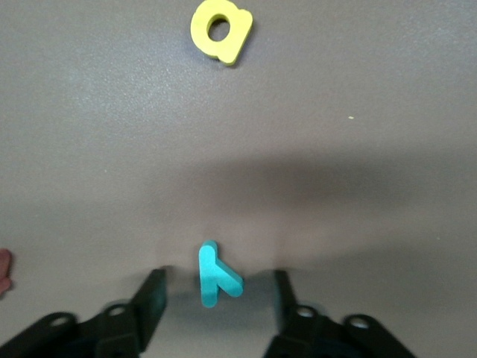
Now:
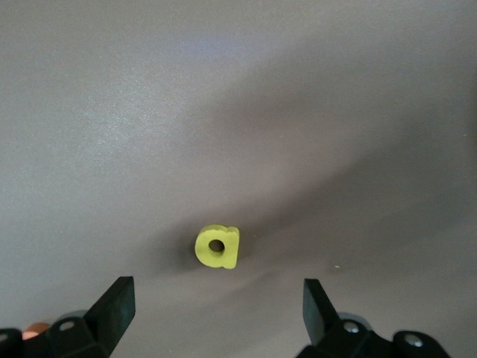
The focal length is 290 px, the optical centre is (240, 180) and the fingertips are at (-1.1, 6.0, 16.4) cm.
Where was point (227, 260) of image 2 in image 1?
[226, 50]
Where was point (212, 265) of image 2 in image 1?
[204, 49]
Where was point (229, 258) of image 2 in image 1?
[229, 47]
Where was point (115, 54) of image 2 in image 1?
out of view
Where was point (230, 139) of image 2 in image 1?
out of view
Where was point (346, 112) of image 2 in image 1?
out of view
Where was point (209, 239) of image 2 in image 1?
[214, 12]
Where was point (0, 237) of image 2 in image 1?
out of view
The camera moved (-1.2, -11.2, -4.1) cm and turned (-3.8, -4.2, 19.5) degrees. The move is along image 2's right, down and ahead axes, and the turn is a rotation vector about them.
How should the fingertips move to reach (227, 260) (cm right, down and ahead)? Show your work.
Match in image 1: (226, 50)
Lens distortion: small
Corrected for the turn = (226, 50) rotated by (3.8, 4.2, -19.5) degrees = (200, 36)
Shift in y = 36 - 260 = -224 px
Pixels from centre = 36 - 180 = -144 px
Depth = (focal length · move down - pixels from centre · move ahead) / shift = (290 · (-11.2) - (-144) · (-4.1)) / (-224) = (-3248 - 590.4) / (-224) = -3838.4 / (-224) = 17.1 cm
Right of the camera = (x - centre x) · depth / focal length = (227 - 240) · 17.1 / 290 = -0.8 cm
Down from the camera = (y - centre y) · depth / focal length = (260 - 180) · 17.1 / 290 = 4.7 cm
From the fingertips = (right, down, depth) - fingertips = (-0.8, 4.7, 17.1) - (-1.1, 6.0, 16.4) = (0.3, -1.3, 0.7) cm
Would closing now pinch that exact spot? maybe
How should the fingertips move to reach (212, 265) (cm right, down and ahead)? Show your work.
Match in image 1: (204, 49)
Lens distortion: small
Corrected for the turn = (204, 49) rotated by (3.8, 4.2, -19.5) degrees = (179, 44)
Shift in y = 44 - 265 = -221 px
Pixels from centre = 44 - 180 = -136 px
Depth = (focal length · move down - pixels from centre · move ahead) / shift = (290 · (-11.2) - (-136) · (-4.1)) / (-221) = (-3248 - 557.6) / (-221) = -3805.6 / (-221) = 17.2 cm
Right of the camera = (x - centre x) · depth / focal length = (212 - 240) · 17.2 / 290 = -1.7 cm
Down from the camera = (y - centre y) · depth / focal length = (265 - 180) · 17.2 / 290 = 5.0 cm
From the fingertips = (right, down, depth) - fingertips = (-1.7, 5.0, 17.2) - (-1.1, 6.0, 16.4) = (-0.6, -1.0, 0.8) cm
Would closing now pinch that exact spot? maybe
